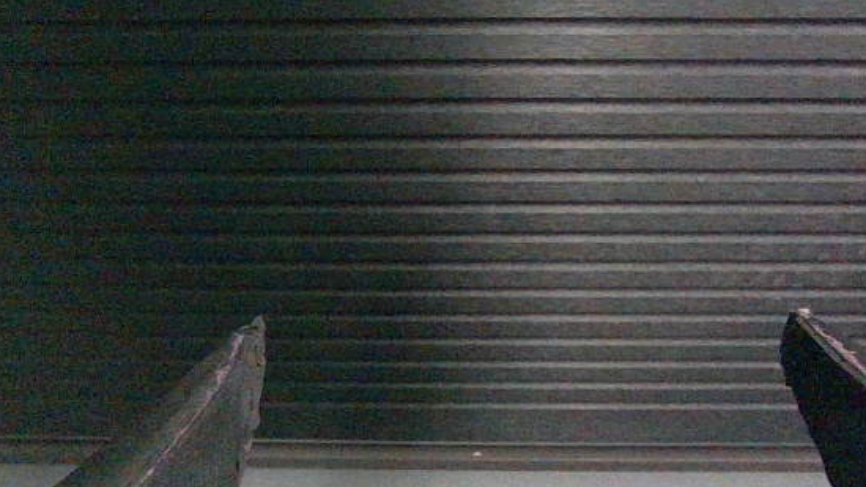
Along the gripper's forward direction, how far do the fingertips have left to the checkout @ (477, 123), in centimeters?
Answer:
26.2 cm
Quick one: lateral offset from the jaws to the checkout @ (477, 123), in centimeters?
Answer:
left by 0.2 cm
